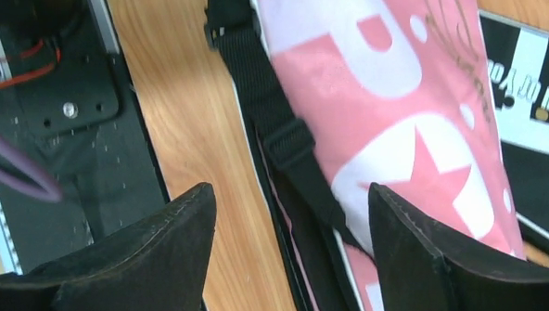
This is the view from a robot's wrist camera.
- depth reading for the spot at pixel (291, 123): 18.6 cm
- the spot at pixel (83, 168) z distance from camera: 31.8 cm
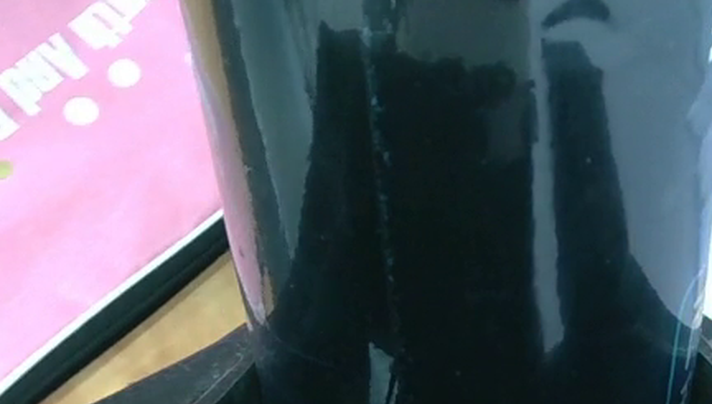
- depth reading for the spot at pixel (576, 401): 7.6 cm
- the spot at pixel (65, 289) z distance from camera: 28.9 cm
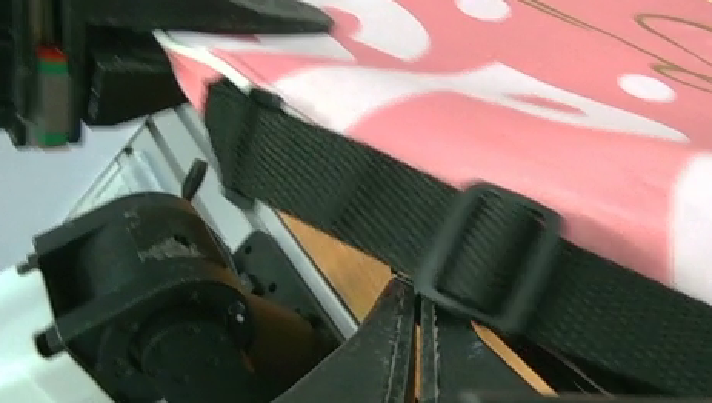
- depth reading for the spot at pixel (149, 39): 20.0 cm
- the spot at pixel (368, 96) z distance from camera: 14.8 cm
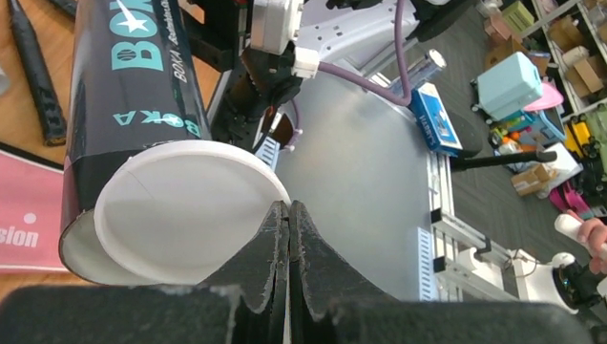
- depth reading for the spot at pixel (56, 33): 51.0 cm
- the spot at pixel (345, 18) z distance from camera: 57.3 cm
